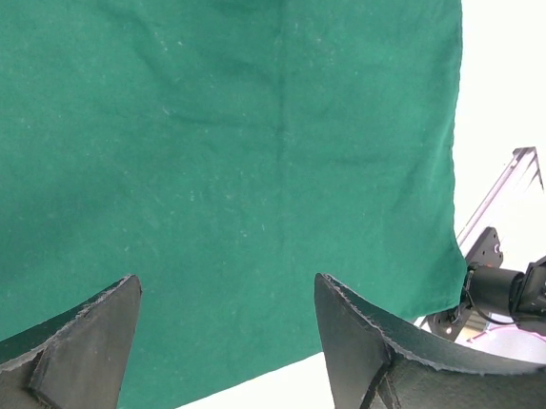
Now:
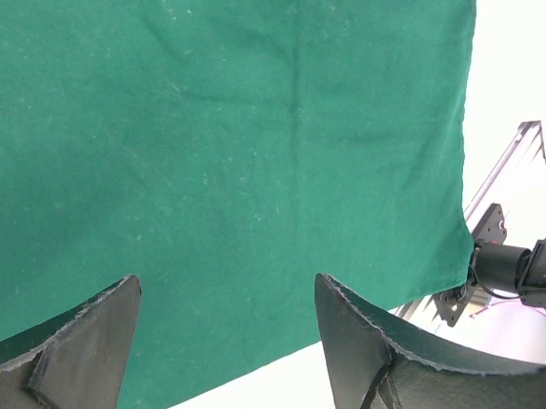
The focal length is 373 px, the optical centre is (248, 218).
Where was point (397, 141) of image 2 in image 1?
[385, 164]
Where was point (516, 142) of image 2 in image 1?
[512, 167]
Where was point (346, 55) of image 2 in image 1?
[332, 83]
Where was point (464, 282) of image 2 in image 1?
[457, 304]
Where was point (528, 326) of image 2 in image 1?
[532, 354]
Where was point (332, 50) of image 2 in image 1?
[318, 78]
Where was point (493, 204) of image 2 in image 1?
[487, 228]
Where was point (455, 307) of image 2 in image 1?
[449, 330]
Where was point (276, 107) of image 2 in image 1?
[263, 130]
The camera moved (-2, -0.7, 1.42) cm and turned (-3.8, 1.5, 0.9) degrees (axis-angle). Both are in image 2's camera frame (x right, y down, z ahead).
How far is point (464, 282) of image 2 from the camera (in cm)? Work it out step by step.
Same point in image 1: (457, 304)
Lens distortion: small
With the camera's turn undone = (457, 304) rotated by (3.8, -1.5, -0.9) degrees = (443, 274)
Parallax in x = 443 - 464 = -21 px
Pixels from centre = 443 - 248 = 195 px
Depth = (focal length * move right - pixels from centre * move ahead) / parallax = (373 * (-2) - 195 * 1.42) / (-21) = (-746 - 276.9) / (-21) = -1022.9 / (-21) = 48.7 cm
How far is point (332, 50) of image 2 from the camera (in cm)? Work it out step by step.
Same point in image 1: (318, 78)
Lens distortion: small
With the camera's turn undone = (318, 78) rotated by (3.8, -1.5, -0.9) degrees = (307, 49)
Parallax in x = 307 - 332 = -25 px
Pixels from centre = 307 - 248 = 59 px
Depth = (focal length * move right - pixels from centre * move ahead) / parallax = (373 * (-2) - 59 * 1.42) / (-25) = (-746 - 83.78) / (-25) = -829.78 / (-25) = 33.2 cm
